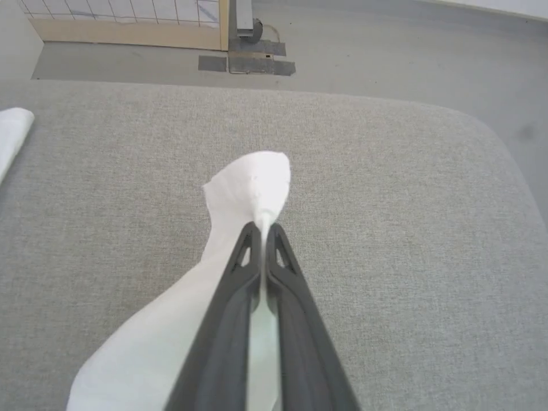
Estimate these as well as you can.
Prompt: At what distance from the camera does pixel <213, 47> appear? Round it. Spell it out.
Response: seventy-one centimetres

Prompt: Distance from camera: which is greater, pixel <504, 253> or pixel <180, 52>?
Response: pixel <180, 52>

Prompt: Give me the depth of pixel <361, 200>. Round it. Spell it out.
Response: twenty-three centimetres

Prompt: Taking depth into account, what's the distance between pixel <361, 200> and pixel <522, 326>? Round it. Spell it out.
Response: fifteen centimetres

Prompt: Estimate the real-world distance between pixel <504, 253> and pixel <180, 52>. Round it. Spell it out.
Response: seventy-eight centimetres

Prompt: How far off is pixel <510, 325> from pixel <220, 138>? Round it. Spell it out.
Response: twenty-six centimetres

